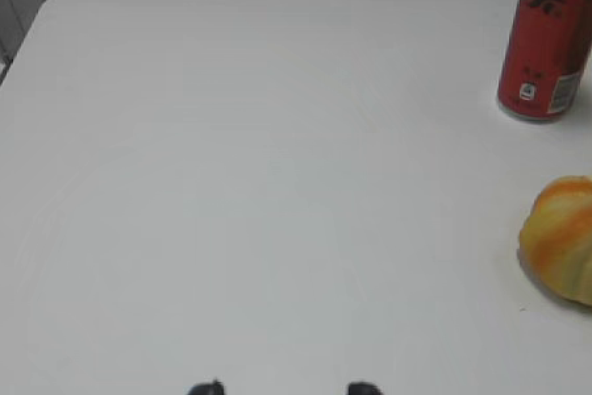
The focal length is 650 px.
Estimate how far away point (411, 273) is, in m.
0.40
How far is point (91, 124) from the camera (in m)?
0.52
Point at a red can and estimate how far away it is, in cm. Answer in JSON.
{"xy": [550, 37], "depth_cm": 42.0}
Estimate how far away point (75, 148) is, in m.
0.50
